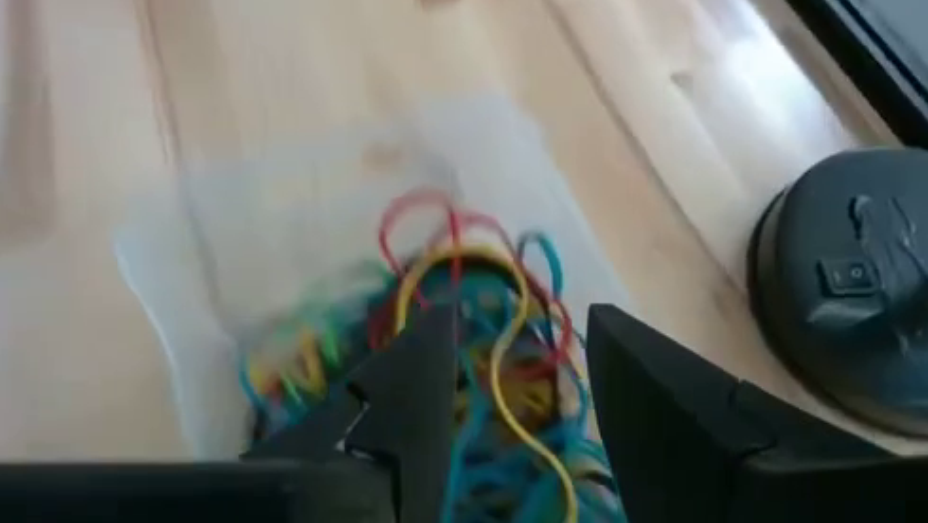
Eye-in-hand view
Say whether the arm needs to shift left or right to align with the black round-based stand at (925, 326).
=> right
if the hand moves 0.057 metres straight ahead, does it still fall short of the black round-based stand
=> yes
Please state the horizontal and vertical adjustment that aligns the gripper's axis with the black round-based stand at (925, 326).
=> right 0.165 metres, then down 0.063 metres
